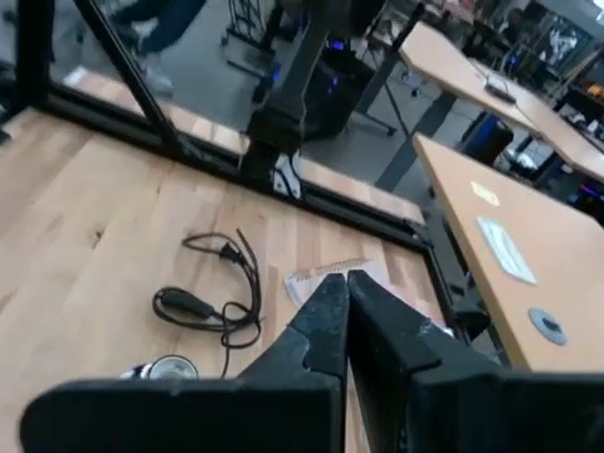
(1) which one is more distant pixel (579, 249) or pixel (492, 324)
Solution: Out of pixel (579, 249) and pixel (492, 324), the one further from the camera is pixel (579, 249).
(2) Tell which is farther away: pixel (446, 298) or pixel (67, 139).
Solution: Of pixel (446, 298) and pixel (67, 139), the one sitting further away is pixel (446, 298).
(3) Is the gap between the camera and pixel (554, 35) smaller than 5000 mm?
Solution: Yes.
